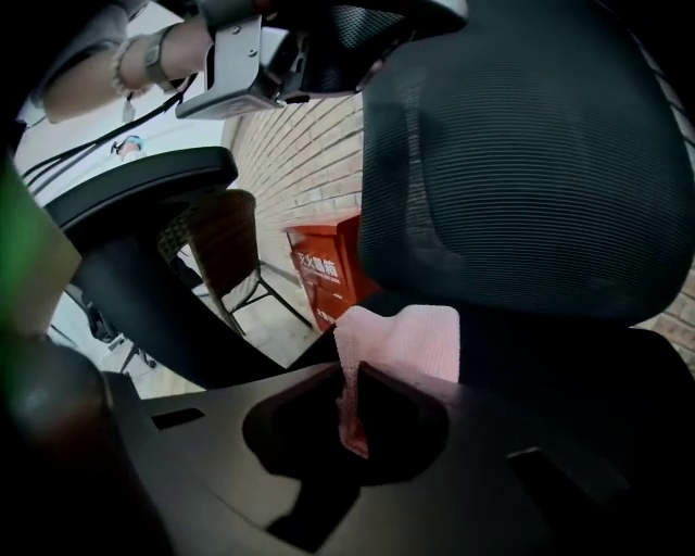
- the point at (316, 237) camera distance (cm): 39.8
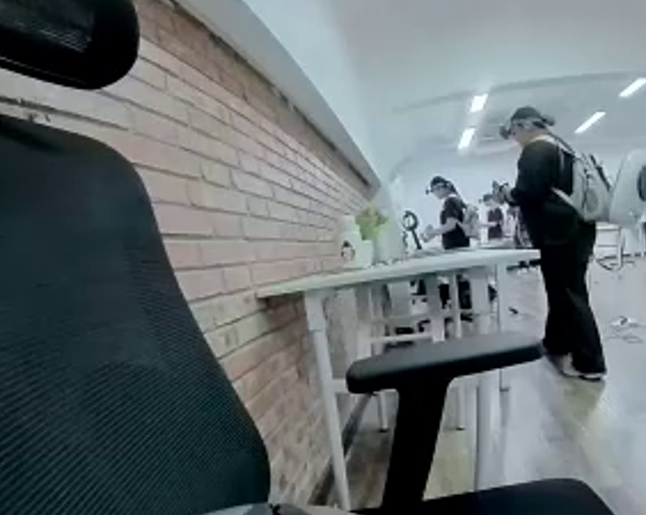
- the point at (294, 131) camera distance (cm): 158.2
